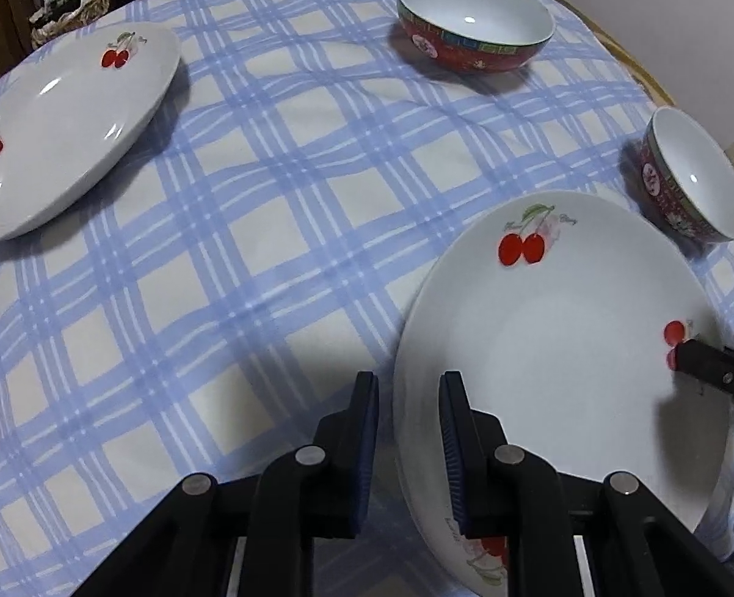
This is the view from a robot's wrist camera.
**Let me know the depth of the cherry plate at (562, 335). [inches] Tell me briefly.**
The cherry plate at (562, 335) is at a depth of 6.3 inches.

